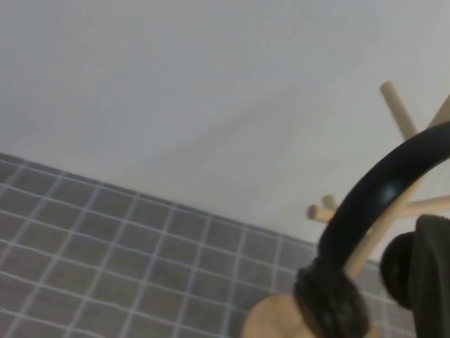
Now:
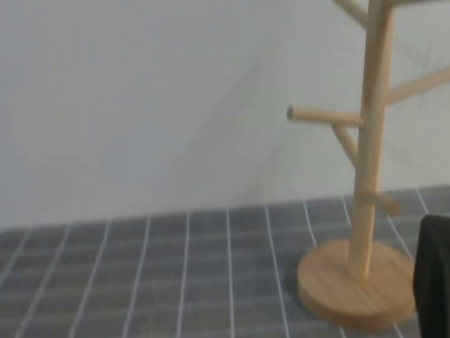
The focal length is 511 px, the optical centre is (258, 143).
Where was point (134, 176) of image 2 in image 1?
[139, 154]
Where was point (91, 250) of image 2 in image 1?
[74, 209]
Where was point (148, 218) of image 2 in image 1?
[135, 197]
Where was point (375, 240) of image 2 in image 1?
hidden
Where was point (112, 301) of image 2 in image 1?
[76, 274]
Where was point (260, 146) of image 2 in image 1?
[262, 177]
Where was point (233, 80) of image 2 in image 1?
[264, 113]
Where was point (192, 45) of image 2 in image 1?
[240, 70]
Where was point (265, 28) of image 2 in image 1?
[313, 83]
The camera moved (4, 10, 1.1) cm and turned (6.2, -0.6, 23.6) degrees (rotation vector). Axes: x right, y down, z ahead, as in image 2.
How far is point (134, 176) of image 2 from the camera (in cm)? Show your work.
Same point in image 1: (139, 154)
Lens distortion: small
Without the rotation = (139, 154) rotated by (-6.2, 0.6, -23.6) degrees = (169, 254)
Shift in y = 254 − 176 = 78 px
Pixels from centre = 254 − 143 = 111 px
Depth = (focal length × move down − pixels from centre × move ahead) / shift = (511 × 10 − 111 × 1.1) / 78 = (5110 − 122.1) / 78 = 4987.9 / 78 = 63.9 cm
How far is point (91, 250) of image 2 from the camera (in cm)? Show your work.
Same point in image 1: (74, 209)
Lens distortion: small
Without the rotation = (74, 209) rotated by (-6.2, 0.6, -23.6) degrees = (129, 334)
Shift in y = 334 − 250 = 84 px
Pixels from centre = 334 − 143 = 191 px
Depth = (focal length × move down − pixels from centre × move ahead) / shift = (511 × 10 − 191 × 1.1) / 84 = (5110 − 210.1) / 84 = 4899.9 / 84 = 58.3 cm
